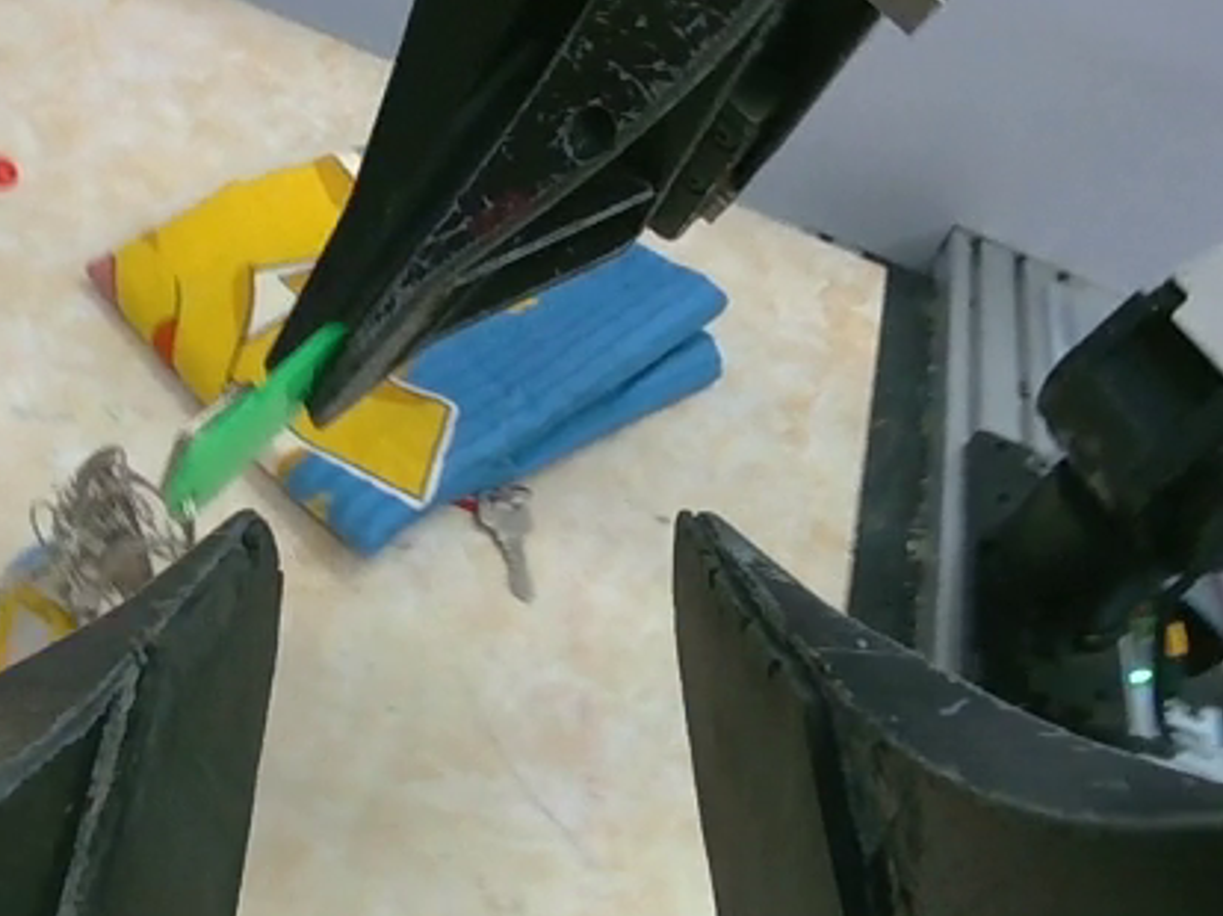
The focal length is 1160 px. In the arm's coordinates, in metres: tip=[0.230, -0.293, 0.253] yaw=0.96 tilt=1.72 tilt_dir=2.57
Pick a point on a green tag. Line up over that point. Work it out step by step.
Green tag: at (228, 438)
Where the gripper would land: below the picture
Error right in the picture ≈ -0.036 m
Error up in the picture ≈ 0.042 m
Picture right, in the arm's axes = (cos(yaw), sin(yaw)) = (cos(0.96), sin(0.96)) = (0.574, 0.819)
Picture up, in the arm's axes = (-sin(yaw), cos(yaw)) = (-0.819, 0.574)
Move = error right × picture right + error up × picture up = -0.036 × (0.574, 0.819) + 0.042 × (-0.819, 0.574) = (-0.055, -0.005) m
New position = tip + move = (0.230, -0.293) + (-0.055, -0.005) = (0.175, -0.298) m
Length of the move = √((-0.055)² + (-0.005)²) = 0.055 m
Lined up before moving (within 0.02 m)? 0.055 ≥ 0.02, so no
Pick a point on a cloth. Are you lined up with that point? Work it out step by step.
Cloth: at (604, 350)
Where the gripper would land: below the picture
Error right in the picture ≈ 0.097 m
Error up in the picture ≈ 0.304 m
Picture right, in the arm's axes = (cos(yaw), sin(yaw)) = (cos(0.96), sin(0.96)) = (0.574, 0.819)
Picture up, in the arm's axes = (-sin(yaw), cos(yaw)) = (-0.819, 0.574)
Move = error right × picture right + error up × picture up = 0.097 × (0.574, 0.819) + 0.304 × (-0.819, 0.574) = (-0.193, 0.254) m
New position = tip + move = (0.230, -0.293) + (-0.193, 0.254) = (0.037, -0.039) m
Length of the move = √((-0.193)² + 0.254²) = 0.319 m
Lined up (within 0.02 m)? 0.319 ≥ 0.02, so no
